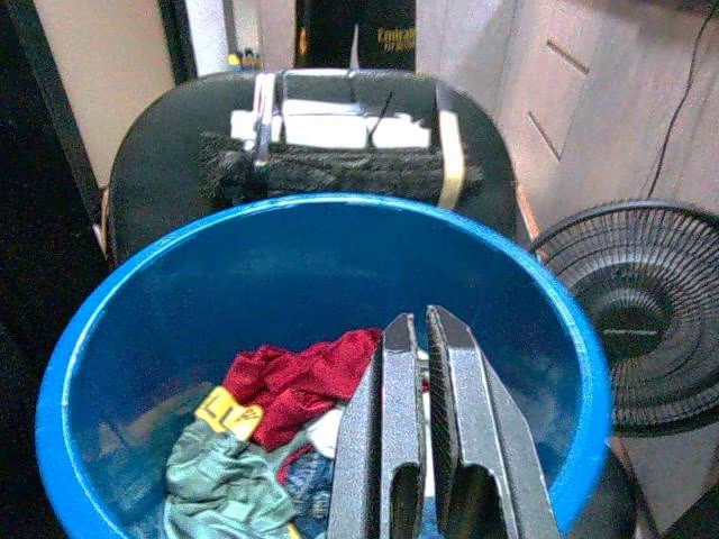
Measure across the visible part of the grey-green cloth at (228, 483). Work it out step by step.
Real size ≈ 8.4 cm
Opposite edges: (166, 477), (284, 490)
Size in pixels = √((284 − 166)² + (490 − 477)²) = 119 px
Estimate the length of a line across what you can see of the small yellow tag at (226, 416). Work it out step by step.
Real size ≈ 3.1 cm
Opposite edges: (218, 433), (235, 401)
Size in pixels = √((235 − 218)² + (433 − 401)²) = 36 px
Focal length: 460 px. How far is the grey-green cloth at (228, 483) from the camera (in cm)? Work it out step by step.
Distance from the camera = focal length × real size ÷ size in pixels = 460 × 8.4 ÷ 119 = 32.5 cm
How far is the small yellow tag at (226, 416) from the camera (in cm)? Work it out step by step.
Distance from the camera = focal length × real size ÷ size in pixels = 460 × 3.1 ÷ 36 = 39.6 cm
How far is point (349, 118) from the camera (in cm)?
42.8
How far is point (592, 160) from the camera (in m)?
1.054
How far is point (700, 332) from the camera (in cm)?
56.0
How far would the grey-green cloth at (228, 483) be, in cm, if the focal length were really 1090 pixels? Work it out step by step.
Distance from the camera = focal length × real size ÷ size in pixels = 1090 × 8.4 ÷ 119 = 76.9 cm
